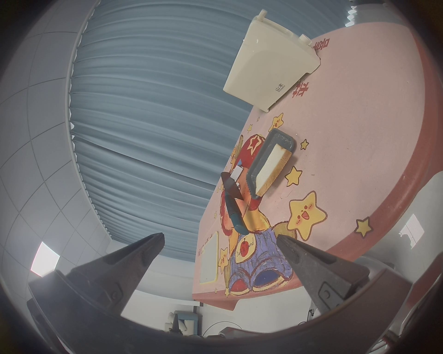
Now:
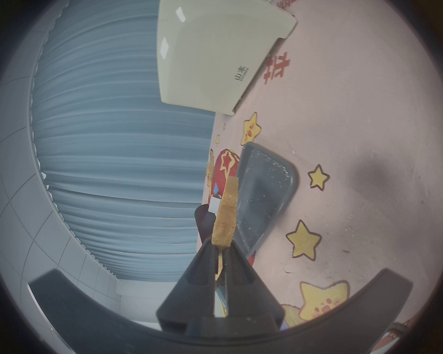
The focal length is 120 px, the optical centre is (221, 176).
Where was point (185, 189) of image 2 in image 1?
[203, 168]
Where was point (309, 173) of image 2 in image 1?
[301, 144]
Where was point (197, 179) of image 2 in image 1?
[217, 163]
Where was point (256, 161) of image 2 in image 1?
[276, 140]
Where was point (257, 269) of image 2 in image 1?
[263, 207]
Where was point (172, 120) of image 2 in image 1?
[209, 105]
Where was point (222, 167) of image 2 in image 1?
[249, 147]
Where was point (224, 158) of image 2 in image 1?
[253, 140]
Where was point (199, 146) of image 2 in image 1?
[227, 134]
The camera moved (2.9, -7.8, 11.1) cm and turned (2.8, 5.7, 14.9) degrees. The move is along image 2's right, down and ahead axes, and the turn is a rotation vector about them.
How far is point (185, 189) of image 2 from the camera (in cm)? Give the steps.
Match in image 1: (203, 168)
Lens distortion: small
With the camera's turn undone = (203, 168) rotated by (-2.8, -5.7, -14.9) degrees = (190, 180)
Disparity in y = 180 - 189 = -9 px, too small to triangulate
Estimated depth ~ 113.0 cm
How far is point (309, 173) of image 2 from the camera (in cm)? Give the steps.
Match in image 1: (301, 144)
Lens distortion: too large to triangulate
Estimated depth ~ 8.9 cm
